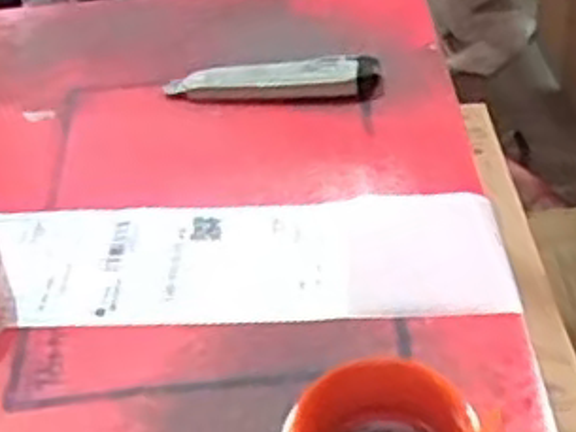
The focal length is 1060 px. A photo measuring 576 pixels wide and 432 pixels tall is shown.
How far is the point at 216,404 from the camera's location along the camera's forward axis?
56.1 centimetres

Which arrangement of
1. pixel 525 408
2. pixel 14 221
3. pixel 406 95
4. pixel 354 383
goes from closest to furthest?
1. pixel 354 383
2. pixel 525 408
3. pixel 14 221
4. pixel 406 95

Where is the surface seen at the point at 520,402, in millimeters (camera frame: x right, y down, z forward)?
(121, 98, 548)

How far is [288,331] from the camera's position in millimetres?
599

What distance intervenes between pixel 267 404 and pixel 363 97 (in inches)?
11.14

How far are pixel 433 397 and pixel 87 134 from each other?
0.363 meters

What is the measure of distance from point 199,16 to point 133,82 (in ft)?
0.359

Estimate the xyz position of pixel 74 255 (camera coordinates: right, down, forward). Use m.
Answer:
(-0.129, 0.024, 0.654)

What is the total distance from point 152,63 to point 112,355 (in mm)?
302

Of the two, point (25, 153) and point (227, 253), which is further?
point (25, 153)

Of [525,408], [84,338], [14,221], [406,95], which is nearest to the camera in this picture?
[525,408]

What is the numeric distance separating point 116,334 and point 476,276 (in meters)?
0.209

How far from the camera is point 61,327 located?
61.2 cm

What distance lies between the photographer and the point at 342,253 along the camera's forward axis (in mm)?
644

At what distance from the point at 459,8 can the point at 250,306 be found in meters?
1.891

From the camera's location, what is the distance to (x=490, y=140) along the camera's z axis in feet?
4.133

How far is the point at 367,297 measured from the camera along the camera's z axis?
61.5 cm

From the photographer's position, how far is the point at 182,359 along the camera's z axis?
583 millimetres

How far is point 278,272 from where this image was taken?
0.635 meters

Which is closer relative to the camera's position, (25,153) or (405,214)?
(405,214)

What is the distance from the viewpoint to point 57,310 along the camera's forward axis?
62.4 centimetres

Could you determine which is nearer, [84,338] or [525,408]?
[525,408]

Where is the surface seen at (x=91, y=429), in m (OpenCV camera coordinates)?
(-0.101, 0.110, 0.557)
